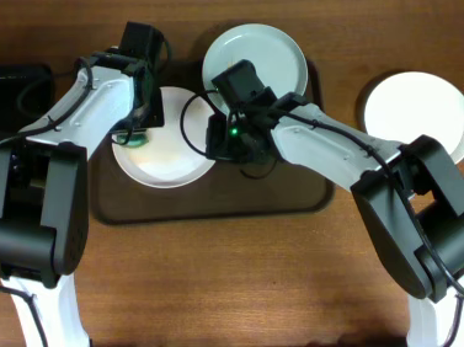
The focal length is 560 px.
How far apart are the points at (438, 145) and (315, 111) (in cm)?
17.3
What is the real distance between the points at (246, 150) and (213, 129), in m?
0.066
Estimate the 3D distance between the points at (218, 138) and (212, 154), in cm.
2.7
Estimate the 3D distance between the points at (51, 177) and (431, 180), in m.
0.359
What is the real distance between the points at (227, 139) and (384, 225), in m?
0.389
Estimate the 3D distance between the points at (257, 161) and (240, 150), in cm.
5.0
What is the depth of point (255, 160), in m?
0.866
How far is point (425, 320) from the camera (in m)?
0.606
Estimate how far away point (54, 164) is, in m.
0.501
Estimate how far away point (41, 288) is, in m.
0.545
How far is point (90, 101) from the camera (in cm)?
60.1
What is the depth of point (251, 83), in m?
0.750
